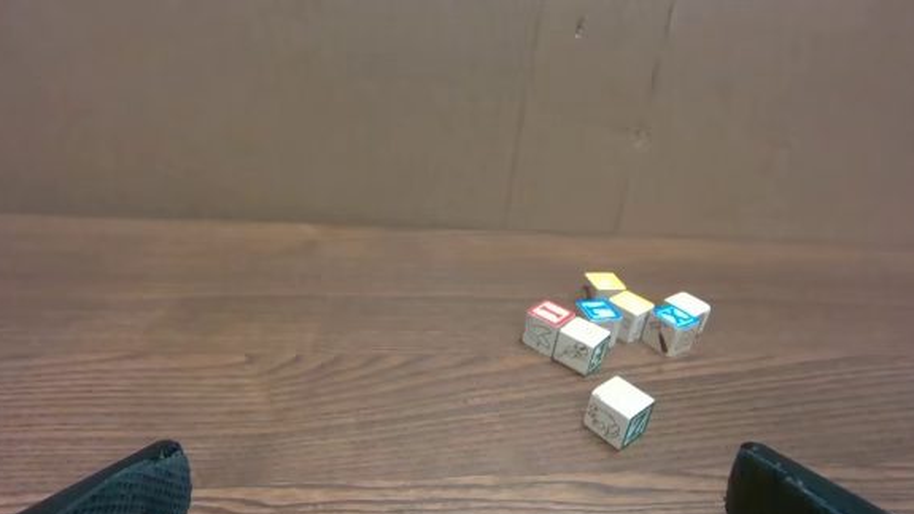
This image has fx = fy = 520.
In reality, the whitish block seen at 619,411 is 1.7 in wide.
